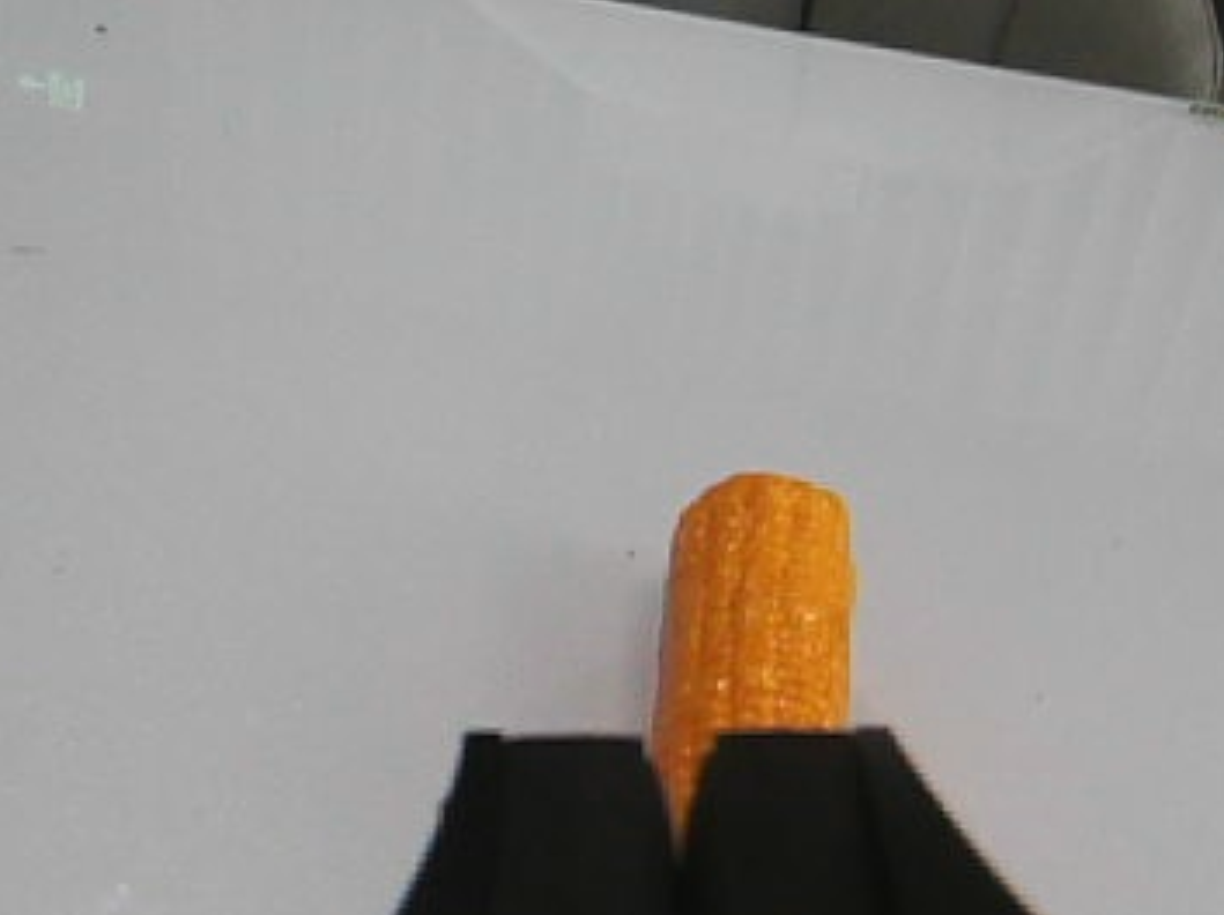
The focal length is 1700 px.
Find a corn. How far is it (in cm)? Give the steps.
Pixel: (757, 611)
Endpoints: (664, 645), (847, 667)
Apparent size = √((847 - 664)² + (667 - 645)²) = 184 px
Actual size ≈ 3.9 cm
Depth = focal length · actual size / apparent size = 1700 · 3.9 / 184 = 36.0 cm
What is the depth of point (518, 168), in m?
0.67
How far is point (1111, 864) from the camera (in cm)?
37.1
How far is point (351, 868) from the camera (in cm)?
33.8
